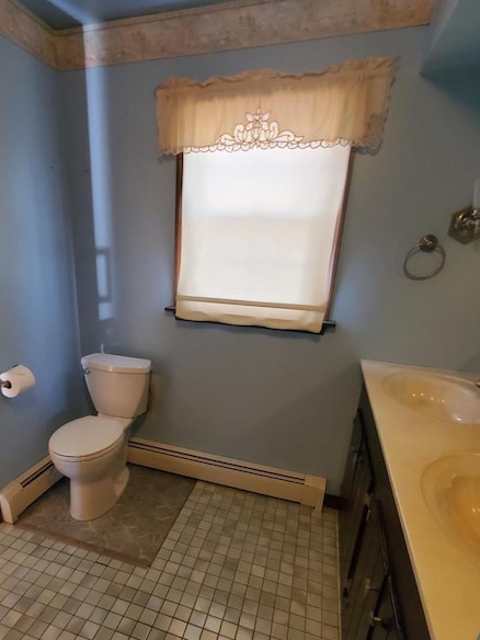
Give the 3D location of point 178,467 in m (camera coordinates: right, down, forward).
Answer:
(-0.41, 0.97, 2.19)

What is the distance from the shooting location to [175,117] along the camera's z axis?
6.28 feet

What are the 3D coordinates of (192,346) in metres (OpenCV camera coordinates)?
(-0.29, 0.18, 2.10)

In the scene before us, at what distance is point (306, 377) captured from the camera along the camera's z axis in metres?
2.00

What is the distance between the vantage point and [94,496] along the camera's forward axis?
1754 mm

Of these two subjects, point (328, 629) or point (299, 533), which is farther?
point (299, 533)

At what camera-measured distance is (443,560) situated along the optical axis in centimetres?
64

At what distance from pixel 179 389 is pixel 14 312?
1001 millimetres

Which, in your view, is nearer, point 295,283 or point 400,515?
point 400,515

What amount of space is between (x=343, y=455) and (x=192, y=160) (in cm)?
177

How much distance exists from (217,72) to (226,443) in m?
1.92

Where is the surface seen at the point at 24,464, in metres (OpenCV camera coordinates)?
(-1.22, 0.82, 1.80)

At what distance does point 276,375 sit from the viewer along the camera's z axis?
2028mm

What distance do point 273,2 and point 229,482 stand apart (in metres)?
2.37

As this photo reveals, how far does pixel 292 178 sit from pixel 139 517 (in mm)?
1909

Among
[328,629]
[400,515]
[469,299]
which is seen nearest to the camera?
[400,515]

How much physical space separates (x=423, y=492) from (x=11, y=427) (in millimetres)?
1877

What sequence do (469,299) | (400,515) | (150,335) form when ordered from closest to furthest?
(400,515), (469,299), (150,335)

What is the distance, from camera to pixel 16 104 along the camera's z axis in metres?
1.76

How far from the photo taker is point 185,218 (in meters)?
1.99

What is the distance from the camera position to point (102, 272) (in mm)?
2139

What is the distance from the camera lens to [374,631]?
2.73 feet
